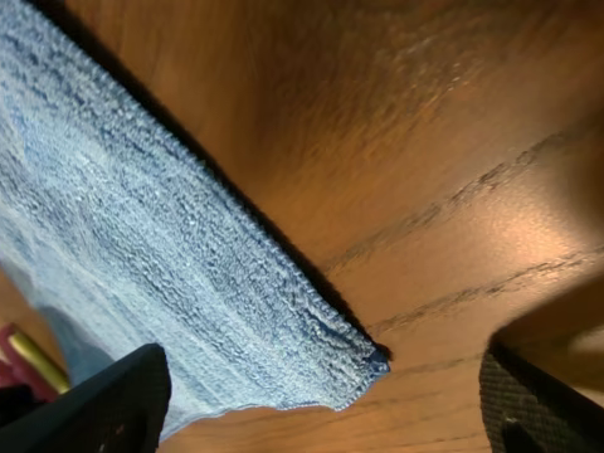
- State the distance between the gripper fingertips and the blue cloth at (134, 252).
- 104 millimeters
